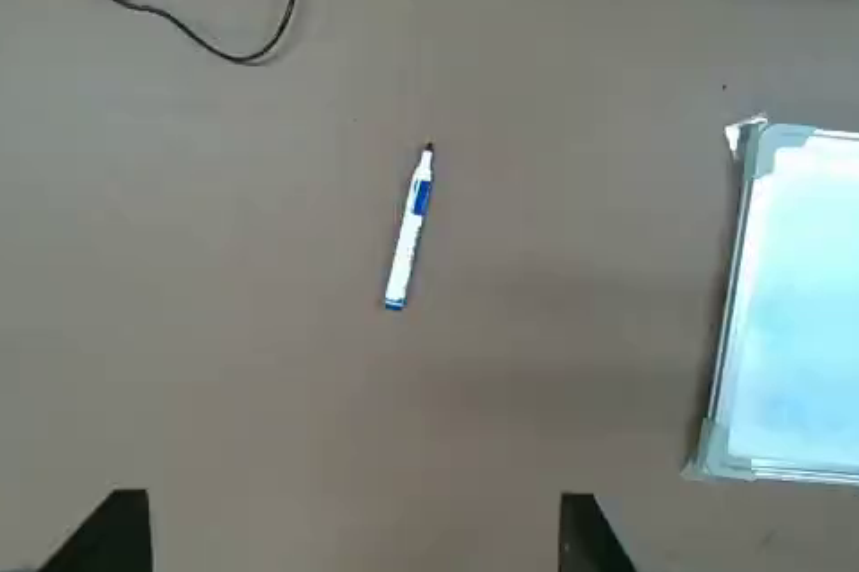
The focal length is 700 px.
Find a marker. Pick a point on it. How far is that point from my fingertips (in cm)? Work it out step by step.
Where the fingertips would meet: at (358, 502), depth ~ 15.6 cm
Marker: at (422, 178), depth ~ 55.1 cm
Ahead = object depth - fingertip depth = 55.1 - 15.6 = 39.5 cm
Right of the fingertips ~ 2.9 cm
Down from the fingertips ~ -12.9 cm
Total distance = sqrt(ahead**2 + right**2 + down**2) = sqrt(39.5**2 + 2.9**2 + (-12.9)**2) = 41.7 cm
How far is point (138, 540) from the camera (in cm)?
13.5
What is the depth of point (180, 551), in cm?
59.1
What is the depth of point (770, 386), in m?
0.579
